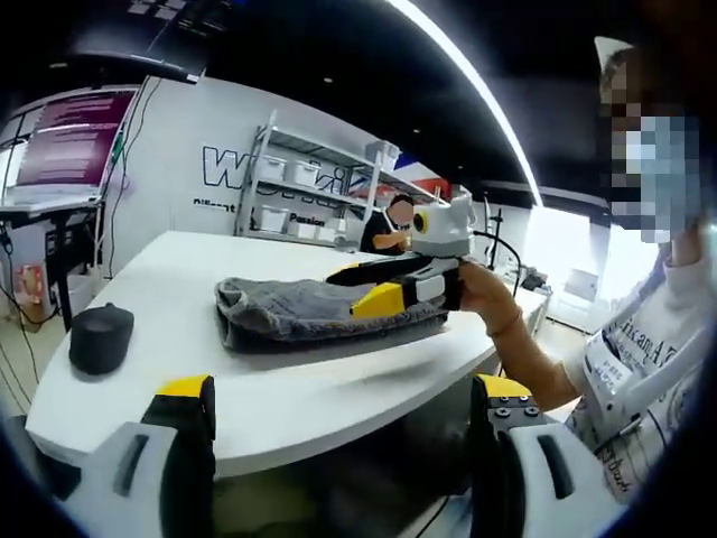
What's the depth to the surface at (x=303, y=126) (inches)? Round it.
Roughly 108 in.
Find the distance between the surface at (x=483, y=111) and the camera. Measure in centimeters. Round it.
It's 231 cm away.
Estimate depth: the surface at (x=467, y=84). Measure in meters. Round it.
About 1.87 m.
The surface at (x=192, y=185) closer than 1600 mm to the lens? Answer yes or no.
No
